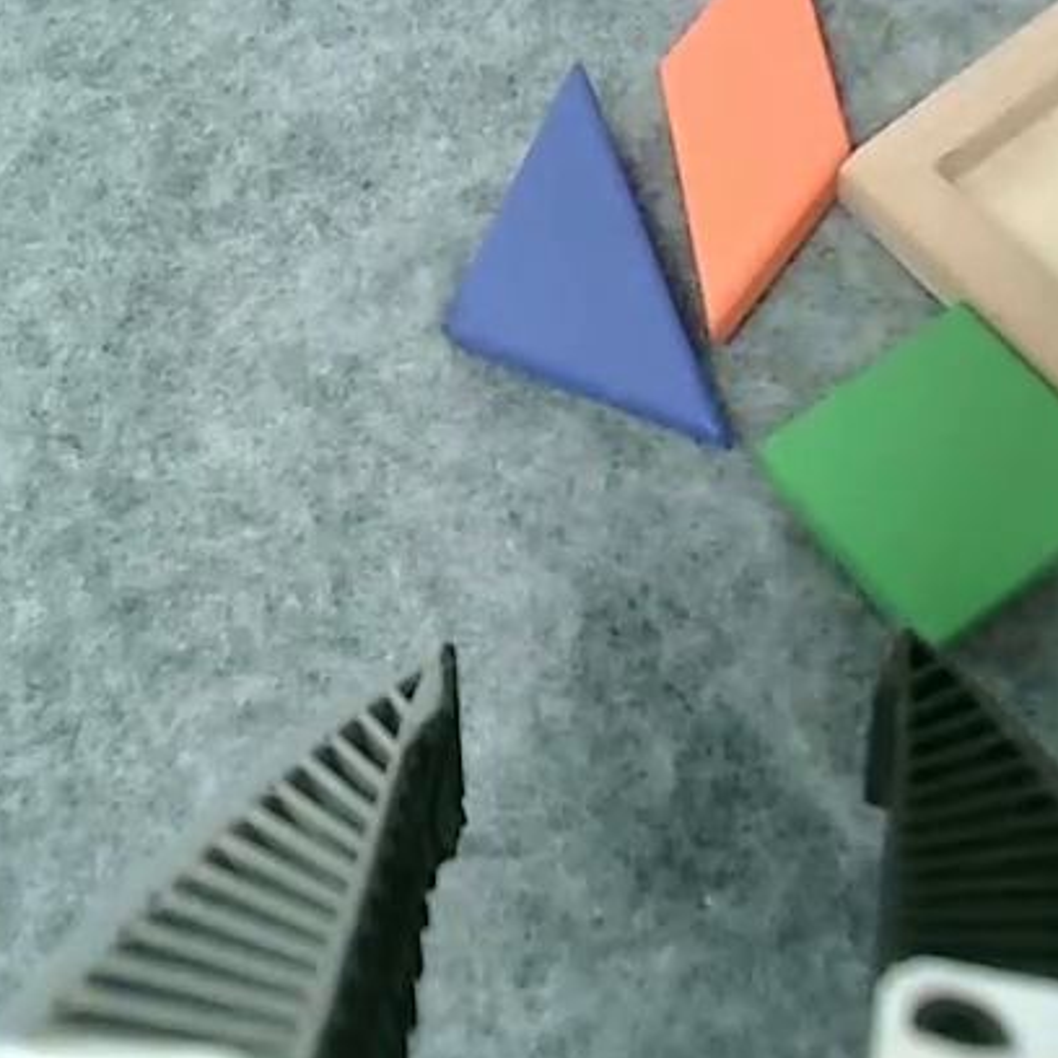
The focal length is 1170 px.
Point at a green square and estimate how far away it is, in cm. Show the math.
Location: (950, 473)
Edge pixels: (873, 363), (1031, 584)
Size in the image = √((1031 - 873)² + (584 - 363)²) = 272 px
Actual size ≈ 3.6 cm
Depth = focal length × actual size / size in the image = 1170 × 3.6 / 272 = 15.5 cm
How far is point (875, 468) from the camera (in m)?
0.155
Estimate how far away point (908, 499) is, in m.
0.152
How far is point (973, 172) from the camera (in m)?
0.172
